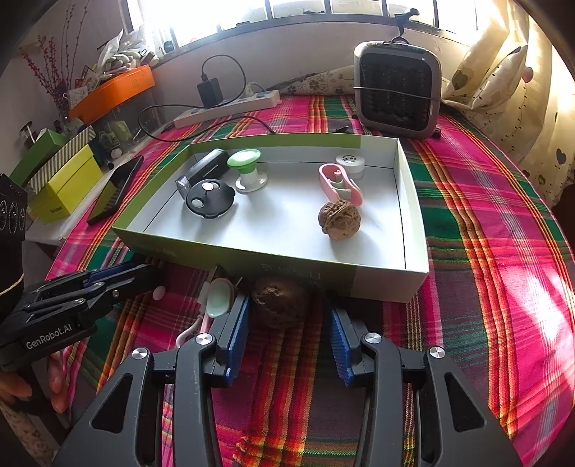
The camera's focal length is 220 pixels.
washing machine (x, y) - no washing machine in view
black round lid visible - yep
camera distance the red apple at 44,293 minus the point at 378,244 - red apple not found
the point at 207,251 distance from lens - 0.126 m
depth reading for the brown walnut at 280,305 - 0.105 m
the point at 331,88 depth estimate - 0.397 m
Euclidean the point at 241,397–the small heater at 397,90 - 0.334 m
